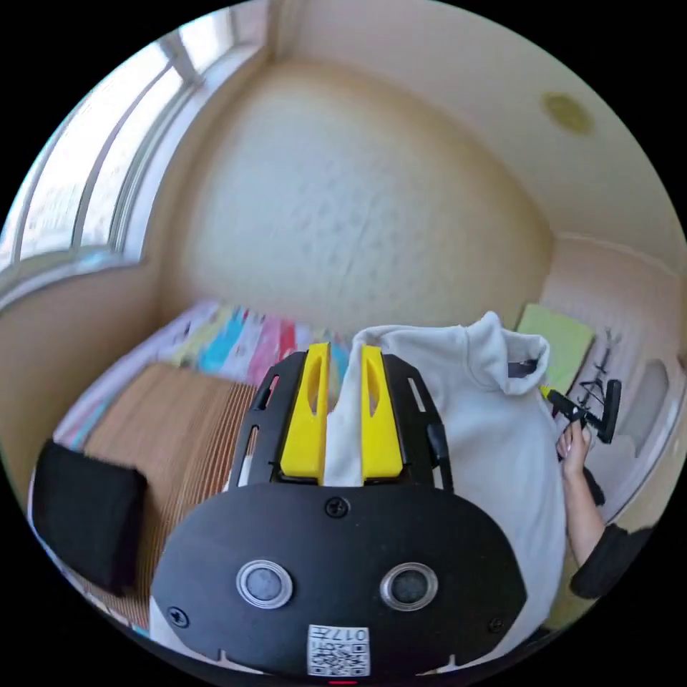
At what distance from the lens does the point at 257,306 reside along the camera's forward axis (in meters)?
1.211

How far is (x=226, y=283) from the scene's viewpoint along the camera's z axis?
43.21 inches

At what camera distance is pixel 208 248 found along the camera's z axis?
0.972 meters

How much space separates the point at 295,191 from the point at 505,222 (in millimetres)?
1817

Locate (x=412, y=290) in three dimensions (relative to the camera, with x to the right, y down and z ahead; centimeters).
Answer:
(48.3, -44.5, 140.5)

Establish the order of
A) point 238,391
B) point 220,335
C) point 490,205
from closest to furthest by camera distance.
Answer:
point 238,391 → point 220,335 → point 490,205

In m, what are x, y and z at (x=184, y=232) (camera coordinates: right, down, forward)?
(-1.001, -0.731, 0.875)

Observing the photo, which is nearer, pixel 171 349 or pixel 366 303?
pixel 171 349

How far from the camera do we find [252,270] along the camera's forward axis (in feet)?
3.641

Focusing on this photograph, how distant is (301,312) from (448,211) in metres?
1.328

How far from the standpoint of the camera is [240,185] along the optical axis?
859 millimetres

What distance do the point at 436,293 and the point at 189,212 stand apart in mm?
1832

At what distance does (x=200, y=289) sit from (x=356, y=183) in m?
1.199

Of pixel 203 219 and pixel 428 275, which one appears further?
pixel 428 275

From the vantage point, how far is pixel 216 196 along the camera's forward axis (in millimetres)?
844

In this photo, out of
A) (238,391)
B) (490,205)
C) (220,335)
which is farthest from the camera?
(490,205)

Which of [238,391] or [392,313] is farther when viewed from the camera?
[392,313]

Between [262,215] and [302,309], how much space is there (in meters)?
0.653

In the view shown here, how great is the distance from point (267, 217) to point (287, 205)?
0.140 meters

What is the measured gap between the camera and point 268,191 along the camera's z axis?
922 millimetres

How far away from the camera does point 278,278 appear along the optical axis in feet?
3.848

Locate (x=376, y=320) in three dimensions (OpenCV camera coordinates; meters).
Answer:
(0.210, -0.219, 1.437)

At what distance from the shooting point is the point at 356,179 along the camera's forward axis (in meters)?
1.007
